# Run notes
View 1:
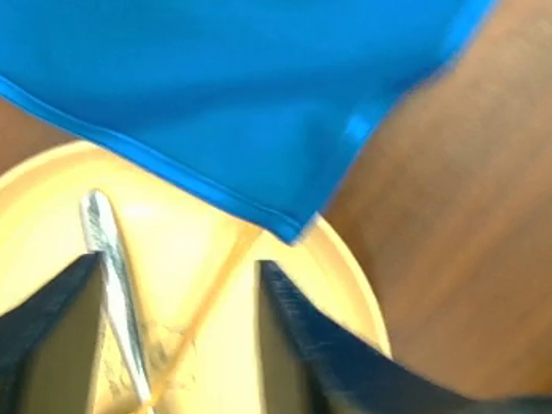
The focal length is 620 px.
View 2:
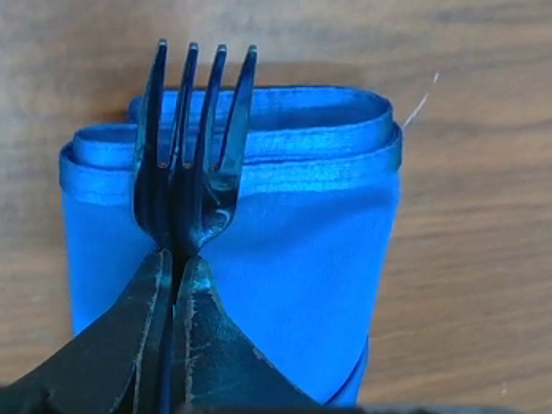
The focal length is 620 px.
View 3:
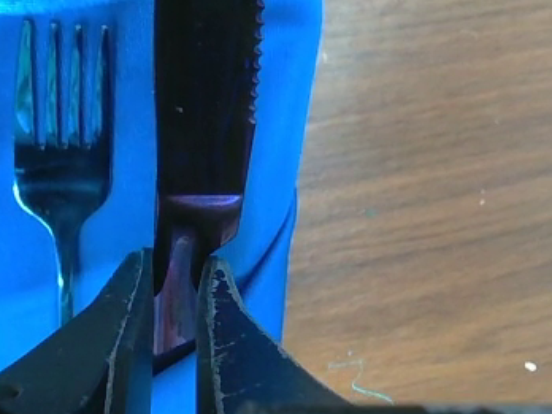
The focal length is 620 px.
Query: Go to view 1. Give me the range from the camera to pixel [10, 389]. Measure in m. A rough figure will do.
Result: 0.07 m
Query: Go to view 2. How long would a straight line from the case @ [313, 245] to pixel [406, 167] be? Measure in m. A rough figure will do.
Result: 0.04 m
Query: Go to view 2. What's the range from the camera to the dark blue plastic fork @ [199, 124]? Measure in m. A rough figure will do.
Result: 0.15 m
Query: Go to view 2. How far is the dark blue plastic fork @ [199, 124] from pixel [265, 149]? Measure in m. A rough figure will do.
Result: 0.02 m
